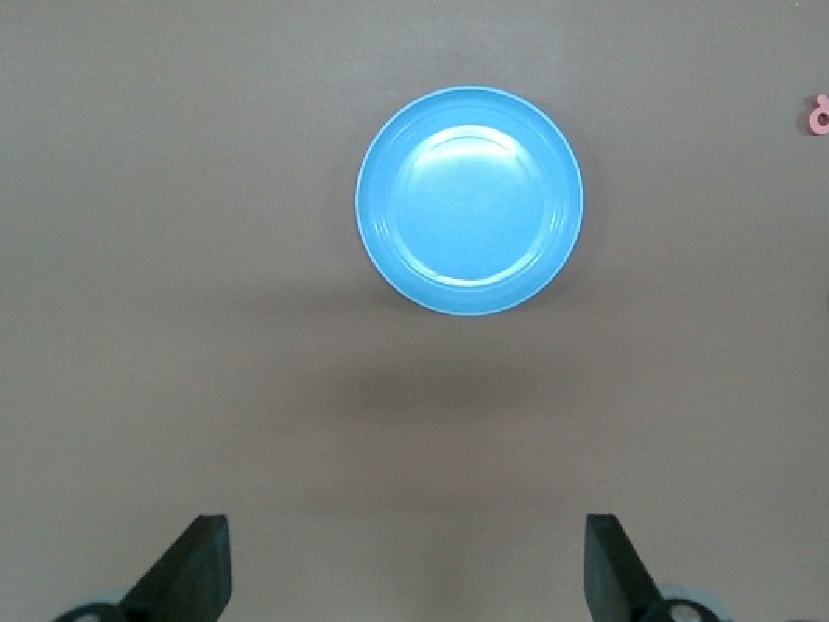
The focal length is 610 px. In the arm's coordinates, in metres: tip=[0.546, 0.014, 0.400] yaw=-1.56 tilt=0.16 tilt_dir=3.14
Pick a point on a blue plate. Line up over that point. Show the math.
Blue plate: at (469, 200)
Spot straight below the gripper: (436, 259)
Gap right in the image ≈ 0.031 m
Gap up in the image ≈ 0.053 m
Image right, in the arm's axes = (cos(yaw), sin(yaw)) = (cos(-1.56), sin(-1.56)) = (0.011, -1.000)
Image up, in the arm's axes = (-sin(yaw), cos(yaw)) = (1.000, 0.011)
Move = gap right × image right + gap up × image up = 0.031 × (0.011, -1.000) + 0.053 × (1.000, 0.011) = (0.053, -0.030) m
New position = tip + move = (0.546, 0.014) + (0.053, -0.030) = (0.599, -0.016) m
Distance to move = √(0.053² + (-0.030)²) = 0.061 m
Lined up before moving (within 0.02 m)? 0.061 ≥ 0.02, so no
